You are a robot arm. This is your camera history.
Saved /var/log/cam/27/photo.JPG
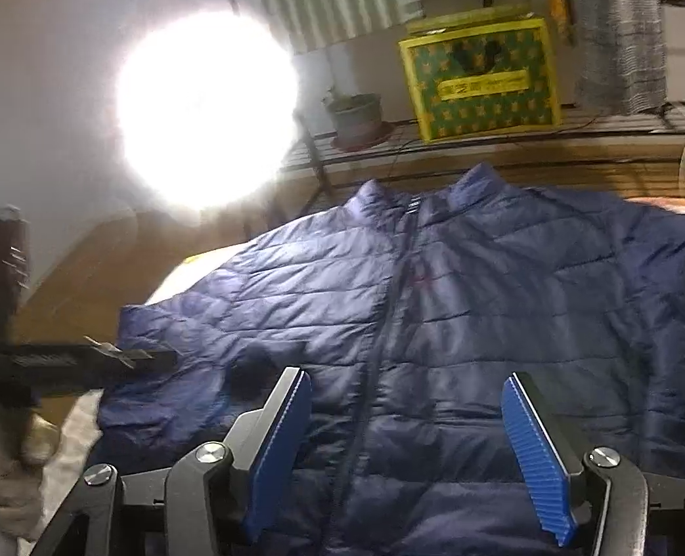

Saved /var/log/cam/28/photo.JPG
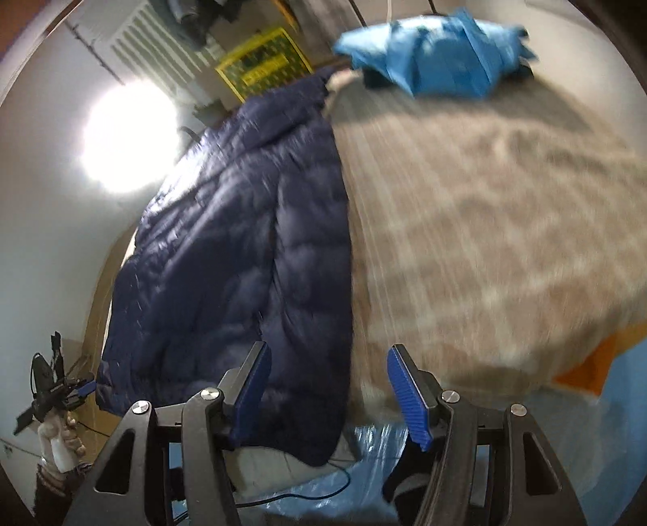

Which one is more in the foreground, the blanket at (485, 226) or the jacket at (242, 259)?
the blanket
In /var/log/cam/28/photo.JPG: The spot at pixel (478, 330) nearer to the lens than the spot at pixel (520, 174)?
yes
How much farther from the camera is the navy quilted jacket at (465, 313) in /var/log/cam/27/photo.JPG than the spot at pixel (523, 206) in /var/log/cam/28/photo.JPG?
7.7 inches
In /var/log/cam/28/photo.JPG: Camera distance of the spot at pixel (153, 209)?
19.4 inches
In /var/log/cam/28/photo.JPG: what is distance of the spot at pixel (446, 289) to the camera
6.1 inches
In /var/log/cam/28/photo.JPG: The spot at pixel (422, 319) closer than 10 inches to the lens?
yes
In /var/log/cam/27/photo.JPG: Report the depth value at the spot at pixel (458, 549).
7.4 inches
